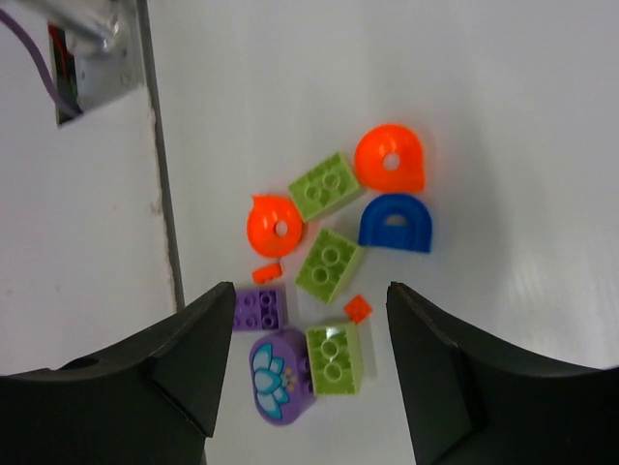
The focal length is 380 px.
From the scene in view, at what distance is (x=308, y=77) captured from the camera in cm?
30.6

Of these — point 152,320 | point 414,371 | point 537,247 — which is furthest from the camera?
point 152,320

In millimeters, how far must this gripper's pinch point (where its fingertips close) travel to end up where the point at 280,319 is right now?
145

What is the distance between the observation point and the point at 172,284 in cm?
34.2

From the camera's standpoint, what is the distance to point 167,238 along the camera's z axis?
35.0 centimetres

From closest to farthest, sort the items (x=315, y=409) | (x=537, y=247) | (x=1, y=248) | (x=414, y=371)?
(x=414, y=371)
(x=537, y=247)
(x=315, y=409)
(x=1, y=248)

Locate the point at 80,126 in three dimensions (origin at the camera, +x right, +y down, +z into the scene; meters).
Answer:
(-0.249, -0.117, 0.398)

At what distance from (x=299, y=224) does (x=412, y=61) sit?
0.144m

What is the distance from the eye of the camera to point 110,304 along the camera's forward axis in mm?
368

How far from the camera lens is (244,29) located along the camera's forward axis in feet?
1.089

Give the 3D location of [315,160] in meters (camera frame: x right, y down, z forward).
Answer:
(-0.001, -0.060, 0.299)

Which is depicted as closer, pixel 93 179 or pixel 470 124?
pixel 470 124

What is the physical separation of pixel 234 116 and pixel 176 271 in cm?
14.9

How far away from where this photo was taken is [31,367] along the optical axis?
40.8 centimetres

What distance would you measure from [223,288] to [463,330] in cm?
8.4

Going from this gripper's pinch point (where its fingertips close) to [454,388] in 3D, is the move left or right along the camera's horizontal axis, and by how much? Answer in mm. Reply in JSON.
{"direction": "right", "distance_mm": 32}

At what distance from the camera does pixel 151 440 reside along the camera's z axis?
7.4 centimetres

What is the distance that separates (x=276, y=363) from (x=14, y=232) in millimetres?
371

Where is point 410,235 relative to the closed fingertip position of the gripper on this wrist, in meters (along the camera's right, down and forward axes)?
(0.066, -0.022, 0.109)

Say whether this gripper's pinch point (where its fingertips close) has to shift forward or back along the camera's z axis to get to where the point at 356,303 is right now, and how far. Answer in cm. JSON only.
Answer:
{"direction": "forward", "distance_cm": 12.8}

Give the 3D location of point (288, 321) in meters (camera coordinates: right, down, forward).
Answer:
(-0.022, 0.066, 0.301)

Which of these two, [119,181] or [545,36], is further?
[119,181]

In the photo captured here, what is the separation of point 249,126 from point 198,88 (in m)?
0.069

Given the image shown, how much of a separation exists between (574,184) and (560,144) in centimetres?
2.6

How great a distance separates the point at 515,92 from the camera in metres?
0.247

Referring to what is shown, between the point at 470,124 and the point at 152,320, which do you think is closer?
the point at 470,124

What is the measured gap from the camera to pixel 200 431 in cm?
10.5
